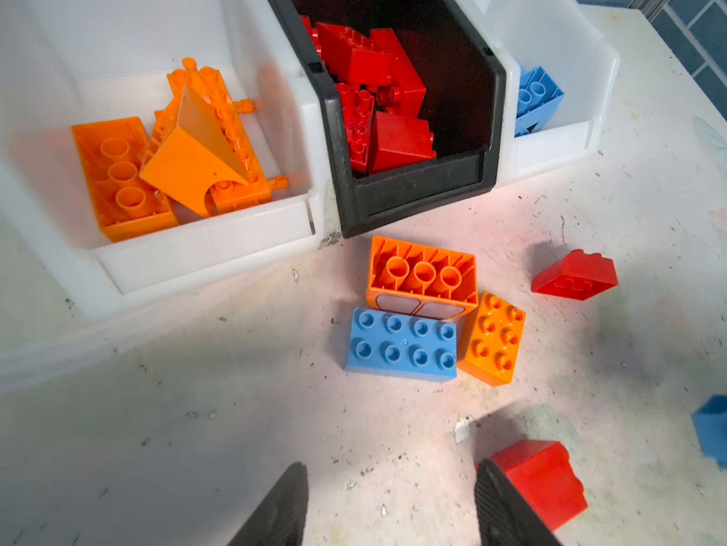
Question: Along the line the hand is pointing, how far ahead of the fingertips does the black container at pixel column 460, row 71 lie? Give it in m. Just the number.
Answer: 0.18

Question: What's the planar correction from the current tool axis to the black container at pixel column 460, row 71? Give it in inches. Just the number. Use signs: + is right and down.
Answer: (+2, -5)

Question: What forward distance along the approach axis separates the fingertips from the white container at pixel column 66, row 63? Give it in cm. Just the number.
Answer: 16

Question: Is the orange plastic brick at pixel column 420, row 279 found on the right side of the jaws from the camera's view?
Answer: Yes.

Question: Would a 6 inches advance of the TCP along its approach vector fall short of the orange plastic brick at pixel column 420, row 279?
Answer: No.

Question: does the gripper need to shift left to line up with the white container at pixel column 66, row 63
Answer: Yes.

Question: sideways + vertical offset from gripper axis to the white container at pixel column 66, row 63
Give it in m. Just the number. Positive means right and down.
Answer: (-0.20, -0.12)

